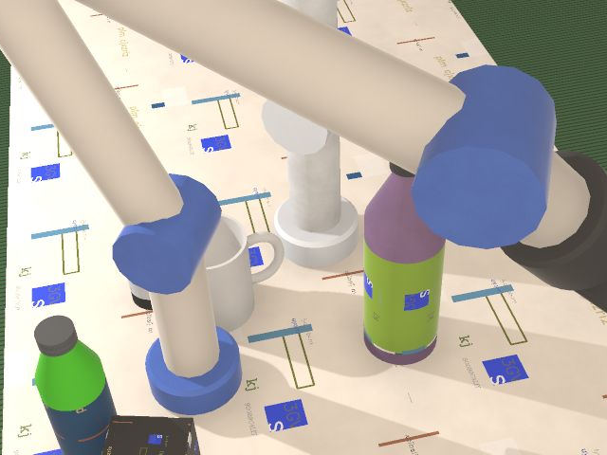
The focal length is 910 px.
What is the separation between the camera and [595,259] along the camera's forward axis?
1.662 ft

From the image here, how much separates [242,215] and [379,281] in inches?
10.64

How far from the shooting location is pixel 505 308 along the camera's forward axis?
896 mm

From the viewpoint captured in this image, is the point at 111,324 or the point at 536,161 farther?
the point at 111,324

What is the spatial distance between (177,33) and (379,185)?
57.0cm

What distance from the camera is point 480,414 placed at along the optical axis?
0.805 meters

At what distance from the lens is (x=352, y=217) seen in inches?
37.41

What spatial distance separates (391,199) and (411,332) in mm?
143

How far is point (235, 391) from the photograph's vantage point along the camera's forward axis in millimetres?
826

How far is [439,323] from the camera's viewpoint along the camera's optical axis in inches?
34.83

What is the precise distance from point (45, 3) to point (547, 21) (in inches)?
96.04

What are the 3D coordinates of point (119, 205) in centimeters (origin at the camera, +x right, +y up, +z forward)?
(-13.7, 1.7, 67.7)

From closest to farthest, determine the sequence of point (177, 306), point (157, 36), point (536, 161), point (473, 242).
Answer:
point (536, 161) < point (473, 242) < point (157, 36) < point (177, 306)

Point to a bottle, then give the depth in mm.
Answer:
[400,275], 769 mm

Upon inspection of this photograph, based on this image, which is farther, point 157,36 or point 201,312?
point 201,312

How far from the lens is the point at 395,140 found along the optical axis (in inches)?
18.23

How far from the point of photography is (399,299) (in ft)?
2.588

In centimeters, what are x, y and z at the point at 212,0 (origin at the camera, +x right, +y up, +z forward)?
(-4.8, 12.1, 48.6)
